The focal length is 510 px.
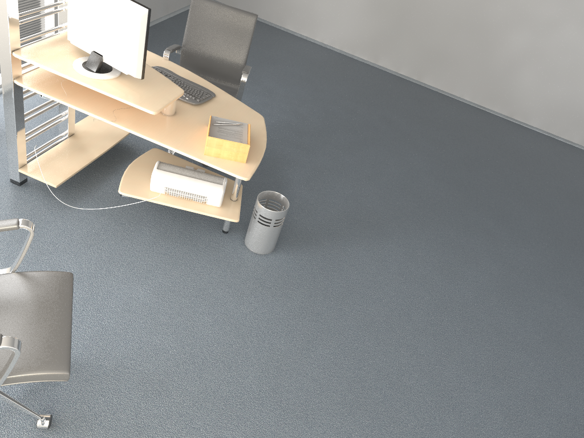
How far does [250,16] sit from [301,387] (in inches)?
102

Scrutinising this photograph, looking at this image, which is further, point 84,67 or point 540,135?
point 540,135

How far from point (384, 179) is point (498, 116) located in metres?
2.91

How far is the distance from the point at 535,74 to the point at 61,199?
558 centimetres

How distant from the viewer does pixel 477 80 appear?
640 centimetres

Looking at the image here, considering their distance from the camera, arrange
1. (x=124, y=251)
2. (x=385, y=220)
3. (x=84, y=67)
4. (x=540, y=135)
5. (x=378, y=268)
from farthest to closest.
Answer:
1. (x=540, y=135)
2. (x=385, y=220)
3. (x=378, y=268)
4. (x=124, y=251)
5. (x=84, y=67)

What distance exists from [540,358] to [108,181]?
309cm

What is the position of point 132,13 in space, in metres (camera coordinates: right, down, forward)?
(-0.78, -1.01, 2.48)

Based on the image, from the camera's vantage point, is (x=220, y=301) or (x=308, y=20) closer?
(x=220, y=301)

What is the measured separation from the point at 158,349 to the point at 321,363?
87 cm

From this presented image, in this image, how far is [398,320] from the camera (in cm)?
318

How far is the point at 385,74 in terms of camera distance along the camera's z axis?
654 centimetres

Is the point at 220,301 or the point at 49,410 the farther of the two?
the point at 220,301

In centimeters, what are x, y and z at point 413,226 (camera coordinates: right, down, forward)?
(97, 6, 404)

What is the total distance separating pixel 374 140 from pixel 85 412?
366 centimetres

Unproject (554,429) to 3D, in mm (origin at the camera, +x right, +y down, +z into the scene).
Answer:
(1489, 1191, 2867)

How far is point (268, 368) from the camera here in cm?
265

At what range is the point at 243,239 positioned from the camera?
336 centimetres

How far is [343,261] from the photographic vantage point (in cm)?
347

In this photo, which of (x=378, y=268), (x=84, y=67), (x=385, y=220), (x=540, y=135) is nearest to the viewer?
(x=84, y=67)

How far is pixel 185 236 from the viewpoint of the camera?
3.23 meters

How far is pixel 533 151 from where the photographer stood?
5.92 meters

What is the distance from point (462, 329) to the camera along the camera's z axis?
10.8 ft
